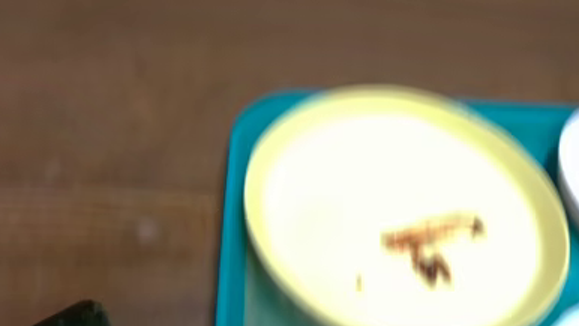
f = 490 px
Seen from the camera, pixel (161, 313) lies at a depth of 240 millimeters.
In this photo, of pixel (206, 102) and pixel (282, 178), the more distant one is pixel (206, 102).
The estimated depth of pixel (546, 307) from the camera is 233 millimeters.
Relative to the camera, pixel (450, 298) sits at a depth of 247 millimeters.
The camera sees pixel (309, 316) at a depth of 240 millimeters.
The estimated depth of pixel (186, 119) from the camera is 338 millimeters.
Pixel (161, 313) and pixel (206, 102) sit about 159 millimeters from each other.
